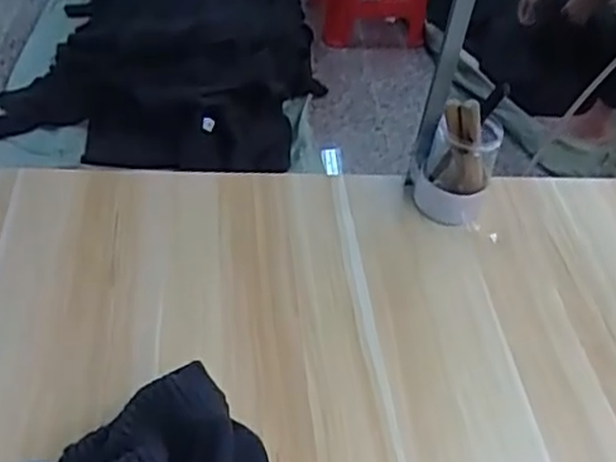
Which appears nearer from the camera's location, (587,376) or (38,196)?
(587,376)

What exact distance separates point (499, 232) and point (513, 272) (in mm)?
56

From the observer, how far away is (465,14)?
789 millimetres

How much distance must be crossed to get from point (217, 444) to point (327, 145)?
1.773 meters

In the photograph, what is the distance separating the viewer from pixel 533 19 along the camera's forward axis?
254.5 cm

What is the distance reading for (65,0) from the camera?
8.017ft

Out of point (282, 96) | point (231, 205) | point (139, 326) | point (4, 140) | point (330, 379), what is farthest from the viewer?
point (282, 96)

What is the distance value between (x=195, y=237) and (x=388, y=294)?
0.234 metres

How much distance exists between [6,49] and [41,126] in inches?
18.40

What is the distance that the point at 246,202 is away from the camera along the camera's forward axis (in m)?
0.862

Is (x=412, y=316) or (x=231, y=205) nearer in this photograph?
(x=412, y=316)

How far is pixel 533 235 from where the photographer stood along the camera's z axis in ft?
2.751

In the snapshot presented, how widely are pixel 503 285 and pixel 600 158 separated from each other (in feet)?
5.042

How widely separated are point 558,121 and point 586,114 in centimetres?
16.9

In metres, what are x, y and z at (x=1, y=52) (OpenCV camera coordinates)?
(-0.936, -0.546, 2.238)

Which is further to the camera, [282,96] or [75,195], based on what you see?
[282,96]

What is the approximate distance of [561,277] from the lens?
2.629 ft

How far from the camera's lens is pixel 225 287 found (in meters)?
0.830

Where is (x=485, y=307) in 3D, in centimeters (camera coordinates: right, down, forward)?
(17.8, 7.7, 73.8)

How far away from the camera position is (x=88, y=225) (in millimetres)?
819

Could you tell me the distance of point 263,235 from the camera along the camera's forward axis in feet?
2.778

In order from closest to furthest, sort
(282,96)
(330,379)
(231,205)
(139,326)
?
(330,379), (139,326), (231,205), (282,96)

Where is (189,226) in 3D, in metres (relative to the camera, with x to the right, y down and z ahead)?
(-0.137, -0.005, 0.851)
